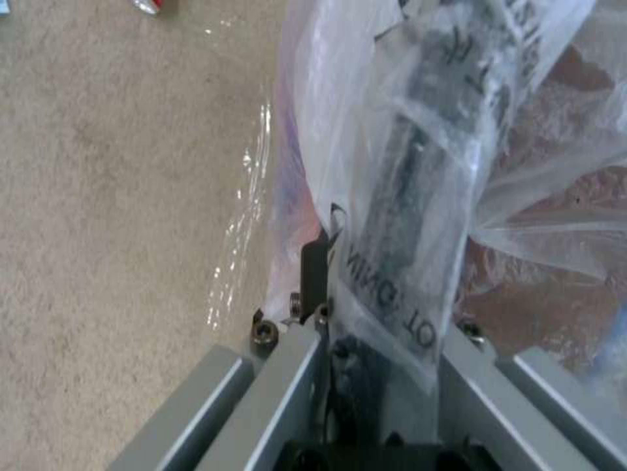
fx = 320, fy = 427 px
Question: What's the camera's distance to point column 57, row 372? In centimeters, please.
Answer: 43.4 cm

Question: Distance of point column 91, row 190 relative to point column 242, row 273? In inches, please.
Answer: 8.7 in

